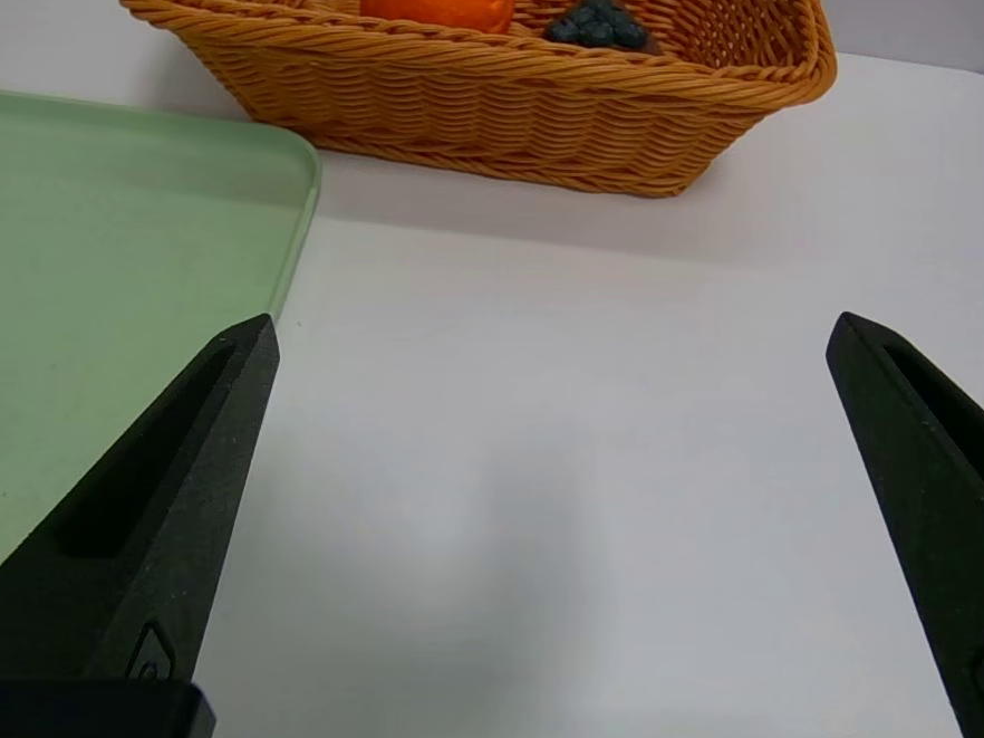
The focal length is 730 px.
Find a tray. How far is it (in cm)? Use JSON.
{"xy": [22, 239], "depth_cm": 31.4}
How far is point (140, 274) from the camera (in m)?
0.31
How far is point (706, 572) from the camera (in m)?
0.25
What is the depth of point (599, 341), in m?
0.31
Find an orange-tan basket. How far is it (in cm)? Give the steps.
Position in the image: (513, 105)
Edges: (218, 78), (833, 78)
Size in the image = 833 - 218 = 615 px
True size ≈ 26.1 cm
Depth = focal length * true size / size in the image = 730 * 26.1 / 615 = 31.0 cm
